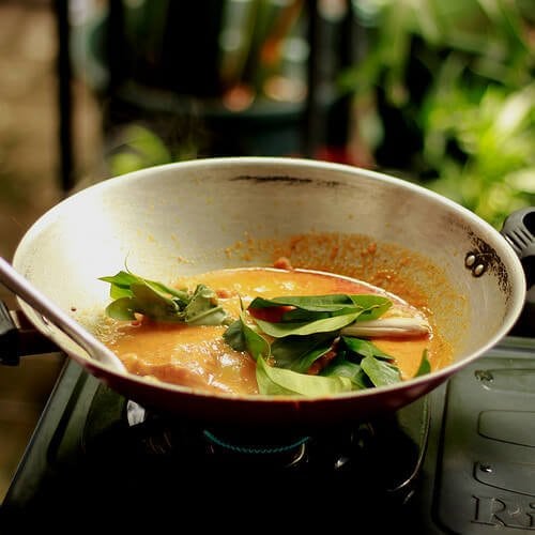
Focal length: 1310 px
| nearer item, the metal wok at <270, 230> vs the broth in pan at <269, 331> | the broth in pan |
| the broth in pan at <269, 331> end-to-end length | 21.6 centimetres |
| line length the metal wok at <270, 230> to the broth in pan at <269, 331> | 13.9 centimetres |
